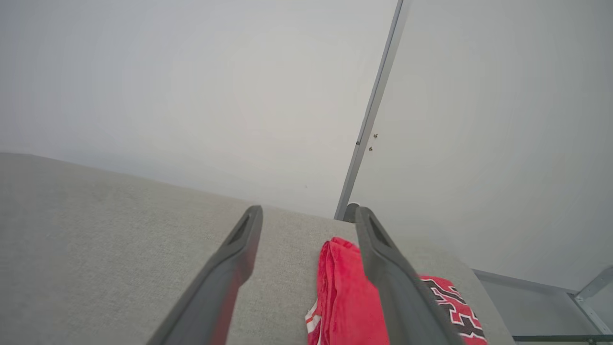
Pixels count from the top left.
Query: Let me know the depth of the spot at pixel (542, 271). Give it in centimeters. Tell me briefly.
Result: Seen from the camera, the spot at pixel (542, 271) lies at a depth of 79.8 centimetres.
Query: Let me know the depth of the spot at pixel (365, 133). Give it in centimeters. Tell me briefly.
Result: Seen from the camera, the spot at pixel (365, 133) lies at a depth of 57.7 centimetres.
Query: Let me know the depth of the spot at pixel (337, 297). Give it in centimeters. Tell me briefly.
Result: Seen from the camera, the spot at pixel (337, 297) lies at a depth of 26.6 centimetres.
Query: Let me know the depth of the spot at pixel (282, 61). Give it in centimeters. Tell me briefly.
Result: Seen from the camera, the spot at pixel (282, 61) lies at a depth of 49.9 centimetres.
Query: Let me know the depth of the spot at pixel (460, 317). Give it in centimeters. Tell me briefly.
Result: Seen from the camera, the spot at pixel (460, 317) lies at a depth of 29.4 centimetres.
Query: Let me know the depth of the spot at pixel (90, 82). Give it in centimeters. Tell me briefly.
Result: Seen from the camera, the spot at pixel (90, 82) lies at a depth of 56.1 centimetres.
